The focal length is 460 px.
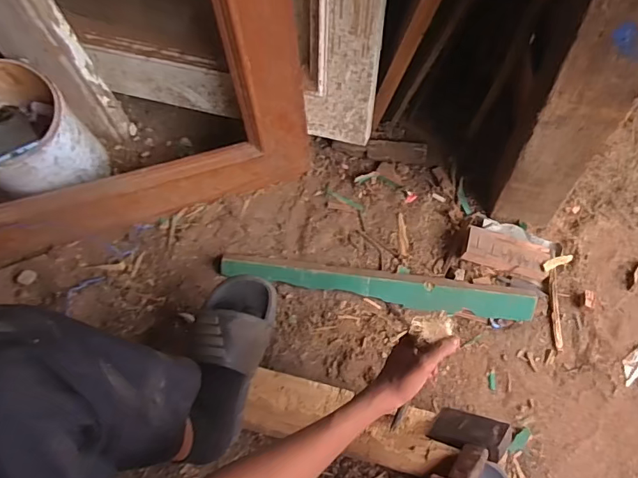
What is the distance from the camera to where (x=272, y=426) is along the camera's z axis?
70.3 centimetres

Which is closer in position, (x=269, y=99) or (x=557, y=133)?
(x=557, y=133)

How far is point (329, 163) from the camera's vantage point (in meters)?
0.97

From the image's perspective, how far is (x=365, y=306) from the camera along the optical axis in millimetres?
817

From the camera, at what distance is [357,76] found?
0.80 m

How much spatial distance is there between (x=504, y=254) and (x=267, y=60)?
1.683ft

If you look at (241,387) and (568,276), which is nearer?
(241,387)

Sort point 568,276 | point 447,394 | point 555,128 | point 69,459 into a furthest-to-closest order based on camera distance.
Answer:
point 568,276
point 447,394
point 555,128
point 69,459

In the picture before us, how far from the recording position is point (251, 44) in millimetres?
706

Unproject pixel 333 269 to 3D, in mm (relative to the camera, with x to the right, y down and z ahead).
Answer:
(30, 58, 836)

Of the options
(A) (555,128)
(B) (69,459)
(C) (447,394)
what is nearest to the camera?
(B) (69,459)

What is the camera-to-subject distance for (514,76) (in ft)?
2.68

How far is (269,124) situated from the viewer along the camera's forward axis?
0.82 meters

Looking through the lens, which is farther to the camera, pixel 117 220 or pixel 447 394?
pixel 117 220

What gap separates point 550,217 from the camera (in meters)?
0.82

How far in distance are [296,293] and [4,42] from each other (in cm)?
58.9

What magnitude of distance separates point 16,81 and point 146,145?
0.733 ft

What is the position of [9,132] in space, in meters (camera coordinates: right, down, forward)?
(-0.531, -0.179, 0.909)

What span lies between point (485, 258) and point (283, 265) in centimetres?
36.7

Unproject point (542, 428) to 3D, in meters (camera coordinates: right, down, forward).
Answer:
(0.370, 0.313, 0.694)

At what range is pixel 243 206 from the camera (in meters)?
0.93

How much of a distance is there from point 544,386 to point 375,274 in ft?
1.15

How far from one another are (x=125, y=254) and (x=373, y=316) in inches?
18.13
